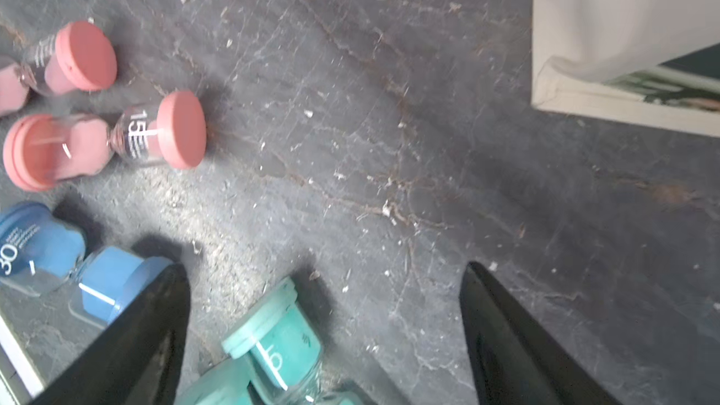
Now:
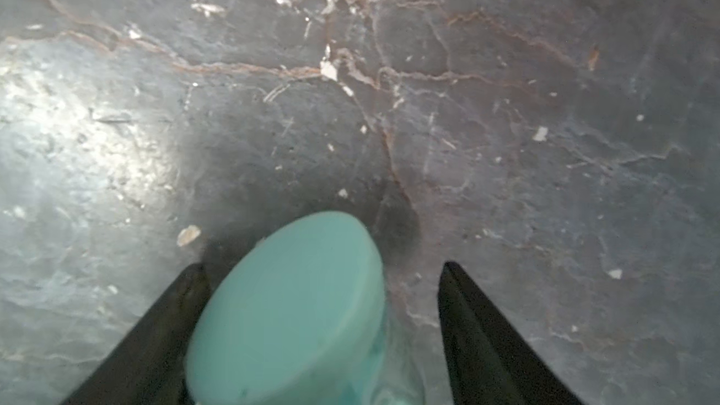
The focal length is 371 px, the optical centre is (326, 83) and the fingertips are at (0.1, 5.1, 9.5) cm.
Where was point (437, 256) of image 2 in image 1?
[433, 323]
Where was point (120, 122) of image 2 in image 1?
[298, 216]
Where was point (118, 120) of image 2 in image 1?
[297, 215]
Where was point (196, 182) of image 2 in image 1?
[322, 250]
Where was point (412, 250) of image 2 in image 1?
[419, 315]
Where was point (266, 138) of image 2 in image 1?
[355, 237]
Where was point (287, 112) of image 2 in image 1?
[365, 226]
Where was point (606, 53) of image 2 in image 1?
[529, 229]
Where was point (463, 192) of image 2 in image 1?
[448, 289]
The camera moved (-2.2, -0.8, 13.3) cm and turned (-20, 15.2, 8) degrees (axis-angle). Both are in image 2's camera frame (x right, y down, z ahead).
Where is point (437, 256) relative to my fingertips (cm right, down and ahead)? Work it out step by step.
Same point in image 1: (433, 323)
Lens distortion: small, but non-square pixels can throw off triangulation
Estimated depth ≈ 10.6 cm
Right of the camera ≈ 3.2 cm
Down from the camera ≈ 4.6 cm
From the fingertips = (right, down, depth) − fingertips = (3.2, 4.6, 10.6) − (0.1, 5.1, 9.5) = (3.1, -0.5, 1.1) cm
If I closed now, would that point be between the fingertips? maybe
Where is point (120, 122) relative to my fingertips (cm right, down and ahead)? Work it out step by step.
Same point in image 1: (298, 216)
Lens distortion: small
With the camera's turn undone = (298, 216) rotated by (20, -15.2, -8) degrees = (209, 93)
Disparity in x = 209 − 120 = 89 px
Pixels from centre = 209 − 326 = -117 px
Depth = (focal length × move right − pixels from centre × move ahead) / disparity = (371 × (-2.2) − (-117) × 13.3) / 89 = (-816.2 − (-1556.1)) / 89 = 739.9 / 89 = 8.3 cm
Right of the camera = (x − centre x) × depth / focal length = (120 − 326) × 8.3 / 371 = -4.6 cm
Down from the camera = (y − centre y) × depth / focal length = (122 − 83) × 8.3 / 371 = 0.9 cm
From the fingertips = (right, down, depth) − fingertips = (-4.6, 0.9, 8.3) − (0.1, 5.1, 9.5) = (-4.7, -4.2, -1.2) cm
If I closed now, would that point be between the fingertips? no
